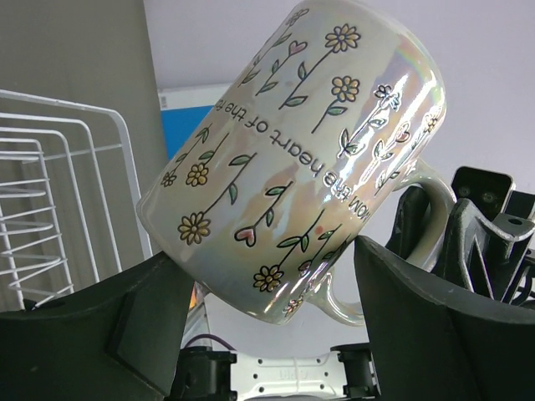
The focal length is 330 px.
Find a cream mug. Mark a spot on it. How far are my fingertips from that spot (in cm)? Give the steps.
Where the fingertips would meet: at (273, 243), depth ~ 14.9 cm
Cream mug: at (322, 129), depth ~ 10.8 cm
Forward = object depth - fingertip depth = 10.8 - 14.9 = -4.1 cm
Right of the fingertips ~ 1.6 cm
Down from the fingertips ~ -4.3 cm
Straight-line distance = sqrt(forward**2 + right**2 + down**2) = sqrt((-4.1)**2 + 1.6**2 + (-4.3)**2) = 6.2 cm
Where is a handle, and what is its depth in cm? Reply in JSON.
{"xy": [348, 313], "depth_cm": 15.8}
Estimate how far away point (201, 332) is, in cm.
74.6
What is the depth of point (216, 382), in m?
0.419
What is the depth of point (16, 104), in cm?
34.6
